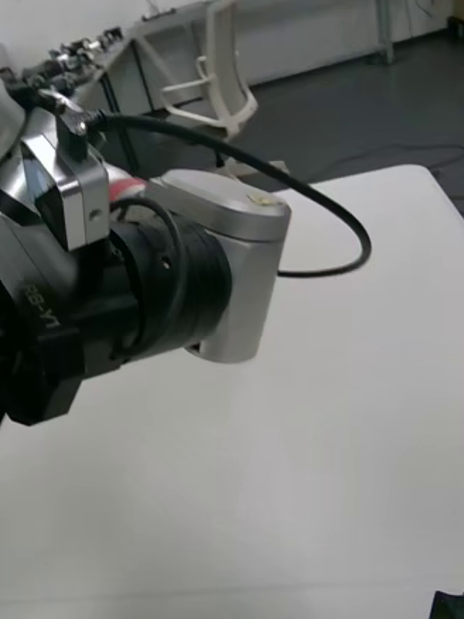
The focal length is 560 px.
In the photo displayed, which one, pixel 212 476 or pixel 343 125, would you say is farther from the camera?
pixel 343 125

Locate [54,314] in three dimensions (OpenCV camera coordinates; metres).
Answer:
(-0.084, 0.002, 0.257)

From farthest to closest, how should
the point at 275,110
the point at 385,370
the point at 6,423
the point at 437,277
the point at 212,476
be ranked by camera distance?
1. the point at 275,110
2. the point at 437,277
3. the point at 6,423
4. the point at 385,370
5. the point at 212,476

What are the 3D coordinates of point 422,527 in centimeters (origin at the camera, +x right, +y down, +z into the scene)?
(16.9, 19.5, 49.9)

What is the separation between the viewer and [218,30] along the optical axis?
2.923 meters

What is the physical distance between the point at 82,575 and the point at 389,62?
17.534 ft

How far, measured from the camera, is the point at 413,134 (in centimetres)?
349.9

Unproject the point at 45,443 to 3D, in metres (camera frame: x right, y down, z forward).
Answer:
(-0.245, 0.177, 0.710)

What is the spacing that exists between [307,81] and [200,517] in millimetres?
5180

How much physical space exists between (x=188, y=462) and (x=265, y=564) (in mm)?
160

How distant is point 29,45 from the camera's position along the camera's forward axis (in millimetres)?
5012

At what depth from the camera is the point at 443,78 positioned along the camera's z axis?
4.300m

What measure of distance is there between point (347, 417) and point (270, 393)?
10.4 cm

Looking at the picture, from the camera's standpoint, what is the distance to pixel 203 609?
0.473m

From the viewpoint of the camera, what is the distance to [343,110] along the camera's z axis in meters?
4.233

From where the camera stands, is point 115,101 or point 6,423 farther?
point 115,101

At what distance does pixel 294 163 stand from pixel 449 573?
329.5 cm

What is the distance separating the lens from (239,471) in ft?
1.964

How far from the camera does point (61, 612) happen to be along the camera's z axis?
1.628 ft

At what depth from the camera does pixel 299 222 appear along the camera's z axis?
42.92 inches

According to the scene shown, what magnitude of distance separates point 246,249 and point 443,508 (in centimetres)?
32.1

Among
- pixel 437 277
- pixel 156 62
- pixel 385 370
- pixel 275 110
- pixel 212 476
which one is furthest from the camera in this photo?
pixel 156 62

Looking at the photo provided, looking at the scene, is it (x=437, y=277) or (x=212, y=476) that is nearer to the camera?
(x=212, y=476)
